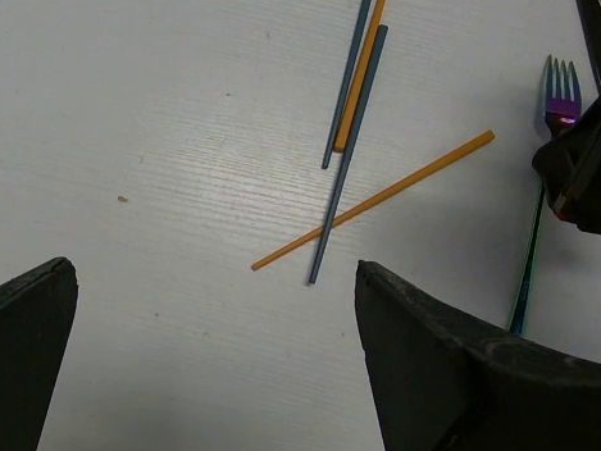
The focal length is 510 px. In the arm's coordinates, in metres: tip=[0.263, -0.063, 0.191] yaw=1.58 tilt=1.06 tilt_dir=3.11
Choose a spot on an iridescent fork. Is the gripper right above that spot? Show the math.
Iridescent fork: at (561, 100)
Where the gripper would land: (209, 288)
Error right in the picture ~ 0.242 m
Error up in the picture ~ 0.128 m
Picture right, in the arm's axes = (cos(yaw), sin(yaw)) = (cos(1.58), sin(1.58)) = (-0.009, 1.000)
Picture up, in the arm's axes = (-sin(yaw), cos(yaw)) = (-1.000, -0.009)
Move = error right * picture right + error up * picture up = 0.242 * (-0.009, 1.000) + 0.128 * (-1.000, -0.009) = (-0.130, 0.241) m
Goal = tip + move = (0.263, -0.063) + (-0.130, 0.241) = (0.133, 0.178) m
Length of the move = sqrt((-0.130)**2 + 0.241**2) = 0.274 m
Lined up (within 0.02 m)? 0.274 >= 0.02, so no
